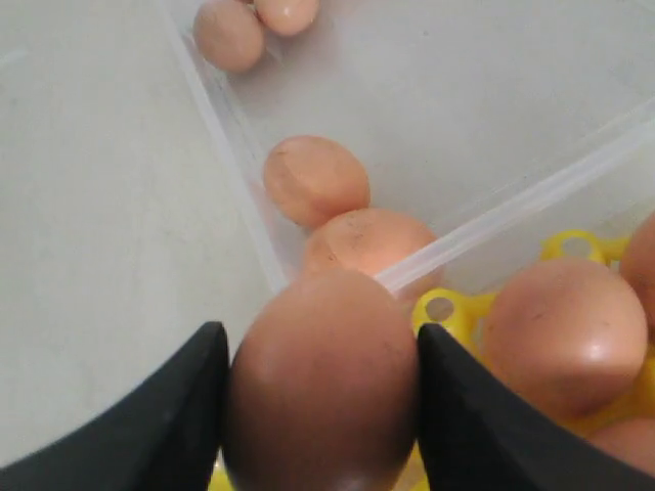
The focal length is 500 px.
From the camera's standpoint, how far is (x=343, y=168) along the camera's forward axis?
0.743 feet

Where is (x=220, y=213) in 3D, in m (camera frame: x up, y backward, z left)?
(0.007, -0.285, 0.060)

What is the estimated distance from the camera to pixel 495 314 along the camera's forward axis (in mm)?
153

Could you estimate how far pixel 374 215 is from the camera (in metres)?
0.206

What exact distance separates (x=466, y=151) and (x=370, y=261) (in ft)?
0.333

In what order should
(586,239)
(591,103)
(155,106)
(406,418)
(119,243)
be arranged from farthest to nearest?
(155,106) > (119,243) > (591,103) > (586,239) > (406,418)

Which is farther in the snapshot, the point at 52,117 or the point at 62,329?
the point at 52,117

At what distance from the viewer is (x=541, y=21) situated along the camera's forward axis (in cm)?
28.8

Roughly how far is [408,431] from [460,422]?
1.6cm

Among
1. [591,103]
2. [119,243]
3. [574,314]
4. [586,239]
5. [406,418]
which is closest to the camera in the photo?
[406,418]

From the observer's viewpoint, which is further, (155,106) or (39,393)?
(155,106)

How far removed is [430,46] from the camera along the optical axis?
304mm

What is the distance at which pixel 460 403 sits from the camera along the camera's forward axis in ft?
0.284

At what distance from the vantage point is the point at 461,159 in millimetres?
256

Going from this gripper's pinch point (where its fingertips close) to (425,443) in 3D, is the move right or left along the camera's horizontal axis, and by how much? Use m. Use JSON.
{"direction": "right", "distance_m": 0.021}

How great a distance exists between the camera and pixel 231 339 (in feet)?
0.791

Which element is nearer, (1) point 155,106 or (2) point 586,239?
(2) point 586,239

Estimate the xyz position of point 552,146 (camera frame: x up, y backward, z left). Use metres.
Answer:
(0.038, -0.245, -0.109)

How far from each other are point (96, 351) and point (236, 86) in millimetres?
185

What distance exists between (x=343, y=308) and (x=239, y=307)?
15.2 centimetres

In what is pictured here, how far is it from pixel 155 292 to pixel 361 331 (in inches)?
7.63

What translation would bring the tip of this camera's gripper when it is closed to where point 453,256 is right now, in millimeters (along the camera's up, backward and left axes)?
(21, -48, -43)

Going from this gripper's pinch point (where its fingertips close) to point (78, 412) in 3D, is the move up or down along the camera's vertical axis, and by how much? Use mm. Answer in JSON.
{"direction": "down", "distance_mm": 57}

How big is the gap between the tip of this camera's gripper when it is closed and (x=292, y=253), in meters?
0.127

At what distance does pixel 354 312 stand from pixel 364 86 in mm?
224

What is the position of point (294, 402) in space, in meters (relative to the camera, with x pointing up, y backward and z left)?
(-0.033, -0.095, 0.006)

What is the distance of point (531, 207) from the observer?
0.167 meters
